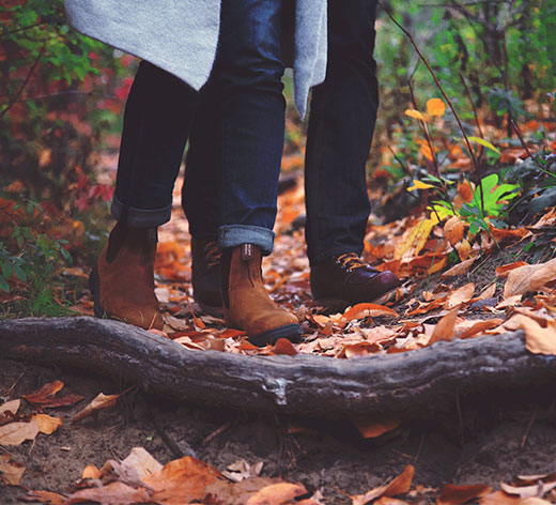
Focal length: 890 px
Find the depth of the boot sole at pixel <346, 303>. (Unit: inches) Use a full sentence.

The estimated depth of the boot sole at pixel <346, 303> from the camera is 69.1 in.

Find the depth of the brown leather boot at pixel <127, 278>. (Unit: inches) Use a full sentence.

The estimated depth of the brown leather boot at pixel <127, 278> from the camera is 62.3 in.

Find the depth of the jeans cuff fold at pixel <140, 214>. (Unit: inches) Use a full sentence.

The estimated depth of the jeans cuff fold at pixel <140, 214> from the camera is 61.2 in.

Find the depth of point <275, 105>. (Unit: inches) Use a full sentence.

The estimated depth of point <275, 105> from the camera is 60.1 in.

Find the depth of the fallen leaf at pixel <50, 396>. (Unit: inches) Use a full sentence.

The estimated depth of the fallen leaf at pixel <50, 396> from the camera is 53.8 in.

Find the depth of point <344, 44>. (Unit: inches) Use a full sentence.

The estimated depth of point <344, 44> from the camera is 68.3 in.

